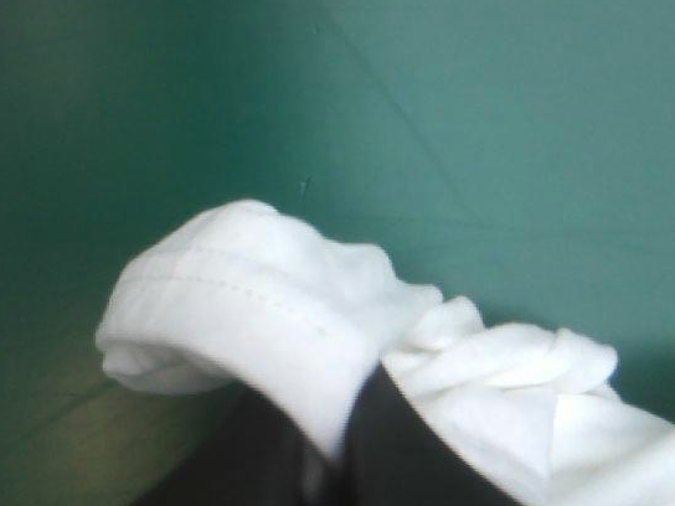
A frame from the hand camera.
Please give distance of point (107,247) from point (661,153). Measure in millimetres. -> 164 mm
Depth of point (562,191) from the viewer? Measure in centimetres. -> 17.8 cm
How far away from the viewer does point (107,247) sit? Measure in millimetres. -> 184 mm
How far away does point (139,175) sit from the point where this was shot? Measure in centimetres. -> 18.4 cm
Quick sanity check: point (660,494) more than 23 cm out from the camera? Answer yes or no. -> no
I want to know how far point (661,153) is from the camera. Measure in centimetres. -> 17.7 cm
